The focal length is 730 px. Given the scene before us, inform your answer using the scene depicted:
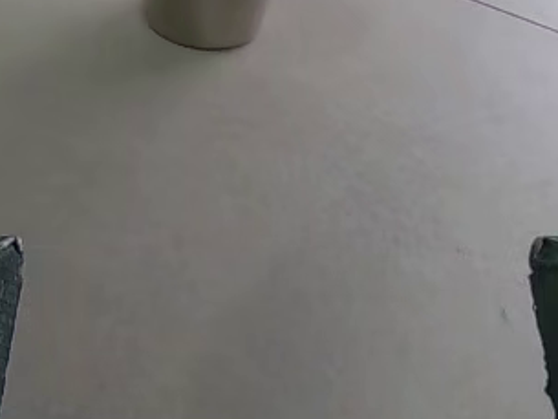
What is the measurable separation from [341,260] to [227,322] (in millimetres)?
40

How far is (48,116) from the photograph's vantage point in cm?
21.7

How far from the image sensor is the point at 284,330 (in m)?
0.180

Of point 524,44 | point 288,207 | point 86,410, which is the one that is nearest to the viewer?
point 86,410

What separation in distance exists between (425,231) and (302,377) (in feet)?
0.220

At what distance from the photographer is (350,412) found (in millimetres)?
168

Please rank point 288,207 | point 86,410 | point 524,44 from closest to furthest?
point 86,410 → point 288,207 → point 524,44

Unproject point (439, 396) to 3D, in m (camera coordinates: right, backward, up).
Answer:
(0.037, -0.176, -0.044)

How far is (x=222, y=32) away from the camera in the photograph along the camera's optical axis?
257mm

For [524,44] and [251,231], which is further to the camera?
[524,44]

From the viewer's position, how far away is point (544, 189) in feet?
0.792

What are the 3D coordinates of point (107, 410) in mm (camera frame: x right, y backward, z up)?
(-37, -153, -43)

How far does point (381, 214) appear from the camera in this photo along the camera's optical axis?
21.7 centimetres

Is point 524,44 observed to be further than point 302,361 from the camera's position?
Yes

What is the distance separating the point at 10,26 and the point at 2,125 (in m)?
0.055

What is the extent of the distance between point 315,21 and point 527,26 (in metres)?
0.098

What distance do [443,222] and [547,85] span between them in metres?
0.102

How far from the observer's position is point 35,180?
0.644 ft

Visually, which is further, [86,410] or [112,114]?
[112,114]

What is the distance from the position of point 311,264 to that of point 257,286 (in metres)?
0.018

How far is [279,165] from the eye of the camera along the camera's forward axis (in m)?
0.223

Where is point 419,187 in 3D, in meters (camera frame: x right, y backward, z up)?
(0.043, -0.230, 0.007)

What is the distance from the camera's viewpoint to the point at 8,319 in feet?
0.307
